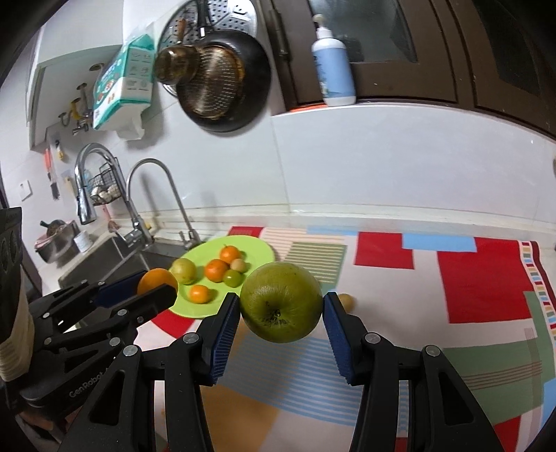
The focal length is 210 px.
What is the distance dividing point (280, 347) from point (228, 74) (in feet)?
1.401

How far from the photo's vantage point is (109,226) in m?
0.832

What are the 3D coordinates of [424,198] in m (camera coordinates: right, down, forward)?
(0.261, -0.074, 0.321)

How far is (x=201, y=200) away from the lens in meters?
0.542

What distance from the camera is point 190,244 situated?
1.537ft

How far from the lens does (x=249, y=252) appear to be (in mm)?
408

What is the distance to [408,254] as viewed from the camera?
31.9 centimetres

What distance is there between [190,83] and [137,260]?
20.33 inches

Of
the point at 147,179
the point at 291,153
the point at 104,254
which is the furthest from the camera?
the point at 104,254

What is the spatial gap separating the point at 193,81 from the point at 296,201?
329 millimetres

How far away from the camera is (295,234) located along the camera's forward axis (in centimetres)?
43.3

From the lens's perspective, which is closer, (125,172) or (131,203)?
(131,203)

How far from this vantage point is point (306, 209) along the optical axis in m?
0.437

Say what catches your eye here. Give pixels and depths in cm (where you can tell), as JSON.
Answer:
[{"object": "plate", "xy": [257, 245], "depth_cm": 40.9}, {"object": "patterned mat", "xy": [487, 296]}, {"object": "big green apple", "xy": [280, 301], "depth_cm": 10.3}]

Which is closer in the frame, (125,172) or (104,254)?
(125,172)

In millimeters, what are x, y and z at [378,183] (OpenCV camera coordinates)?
(174, -100, 346)

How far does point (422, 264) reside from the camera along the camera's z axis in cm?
29.5

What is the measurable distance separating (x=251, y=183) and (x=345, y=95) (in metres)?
0.266
